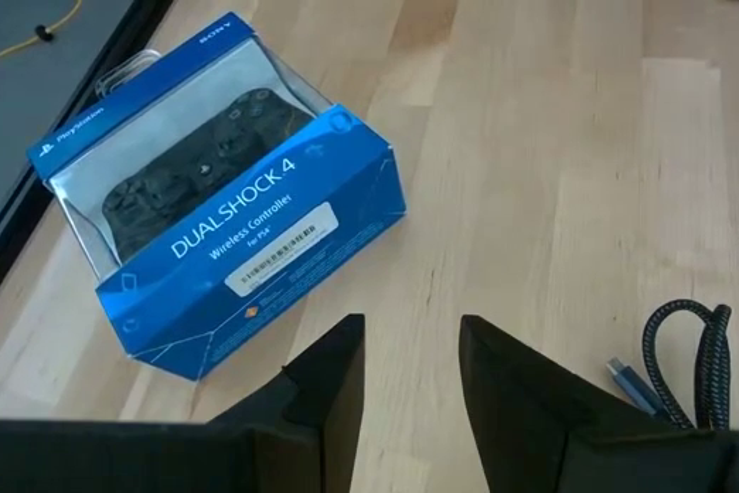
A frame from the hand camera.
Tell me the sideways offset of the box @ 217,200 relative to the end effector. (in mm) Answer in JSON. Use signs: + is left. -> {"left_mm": 94}
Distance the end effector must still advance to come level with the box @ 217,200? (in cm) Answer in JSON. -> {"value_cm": 14.9}
